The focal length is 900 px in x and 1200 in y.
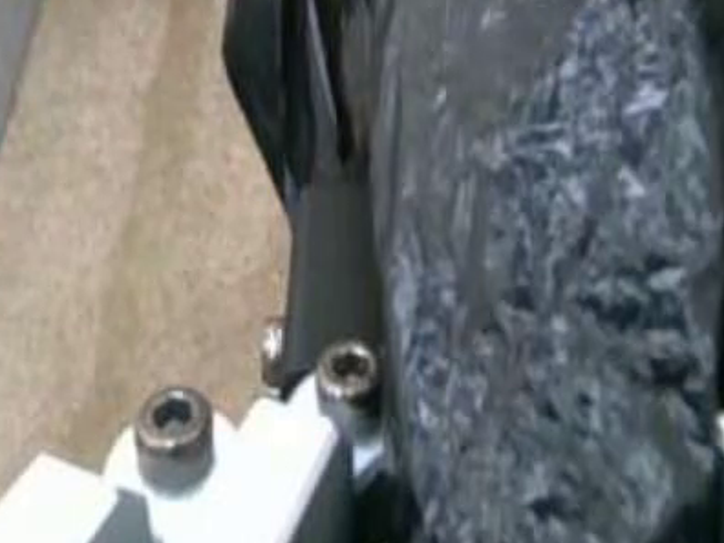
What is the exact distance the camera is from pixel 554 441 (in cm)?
8.1

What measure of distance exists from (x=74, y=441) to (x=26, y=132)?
26.9 centimetres

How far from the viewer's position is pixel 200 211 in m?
0.71

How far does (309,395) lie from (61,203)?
26.52 inches

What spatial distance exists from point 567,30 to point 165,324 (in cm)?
58.7

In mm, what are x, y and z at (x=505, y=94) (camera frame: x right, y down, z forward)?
(15, -14, 91)

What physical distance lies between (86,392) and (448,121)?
57.3 centimetres

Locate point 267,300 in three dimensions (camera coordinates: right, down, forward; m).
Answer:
(-0.069, 0.015, 0.656)

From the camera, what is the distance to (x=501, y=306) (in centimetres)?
8.5

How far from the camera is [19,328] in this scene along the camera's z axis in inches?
25.90

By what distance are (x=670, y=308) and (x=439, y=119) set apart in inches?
1.07

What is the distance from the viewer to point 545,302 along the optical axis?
0.08 meters

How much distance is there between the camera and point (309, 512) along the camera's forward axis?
0.08 meters

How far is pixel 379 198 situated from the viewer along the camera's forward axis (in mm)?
98

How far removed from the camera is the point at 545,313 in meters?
0.08

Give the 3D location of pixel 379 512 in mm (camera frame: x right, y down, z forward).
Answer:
(2, 19, 95)

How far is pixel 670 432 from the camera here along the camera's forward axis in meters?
0.08
